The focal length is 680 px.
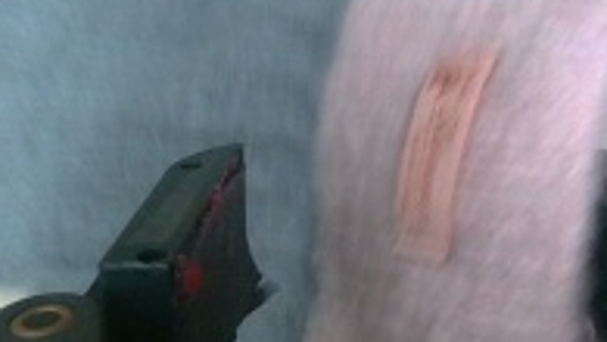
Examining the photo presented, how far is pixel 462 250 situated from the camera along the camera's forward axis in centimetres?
11.3

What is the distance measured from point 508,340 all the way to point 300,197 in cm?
7.4

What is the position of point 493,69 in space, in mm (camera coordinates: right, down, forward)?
(30, -16, 105)

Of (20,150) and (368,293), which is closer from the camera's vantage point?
(368,293)

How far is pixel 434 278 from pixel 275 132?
66mm

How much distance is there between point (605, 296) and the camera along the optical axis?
3.51 inches

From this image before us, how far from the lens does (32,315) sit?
0.073 meters

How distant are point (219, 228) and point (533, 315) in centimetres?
4.5

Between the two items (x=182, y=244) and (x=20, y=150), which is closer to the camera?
(x=182, y=244)

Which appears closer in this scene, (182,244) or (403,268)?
(182,244)

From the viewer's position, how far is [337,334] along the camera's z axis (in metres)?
0.128

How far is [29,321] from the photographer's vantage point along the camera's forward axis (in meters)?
0.072

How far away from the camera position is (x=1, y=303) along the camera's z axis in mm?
180

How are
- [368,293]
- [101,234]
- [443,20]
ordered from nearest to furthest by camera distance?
[443,20], [368,293], [101,234]

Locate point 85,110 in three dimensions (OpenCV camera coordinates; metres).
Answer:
(-0.056, -0.016, 0.180)

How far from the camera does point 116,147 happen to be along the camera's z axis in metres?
0.176

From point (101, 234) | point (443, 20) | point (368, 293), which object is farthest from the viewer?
point (101, 234)

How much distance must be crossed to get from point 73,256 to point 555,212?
12.7 centimetres

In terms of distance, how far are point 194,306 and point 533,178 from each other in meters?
0.048

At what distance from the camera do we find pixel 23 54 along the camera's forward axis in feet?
0.611

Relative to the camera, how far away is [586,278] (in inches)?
3.57

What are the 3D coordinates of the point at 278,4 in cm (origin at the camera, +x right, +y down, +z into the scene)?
(-0.6, -4.3, 17.8)
